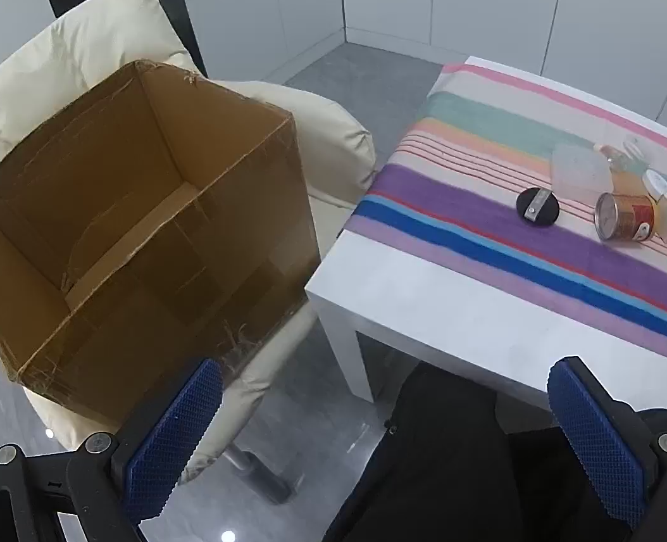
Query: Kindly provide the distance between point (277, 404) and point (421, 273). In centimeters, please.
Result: Approx. 54 cm
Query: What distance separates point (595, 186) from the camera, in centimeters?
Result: Approx. 39 cm
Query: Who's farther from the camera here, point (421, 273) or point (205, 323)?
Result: Point (421, 273)
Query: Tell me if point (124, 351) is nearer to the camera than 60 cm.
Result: Yes
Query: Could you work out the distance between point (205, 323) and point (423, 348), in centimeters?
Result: Approx. 20 cm
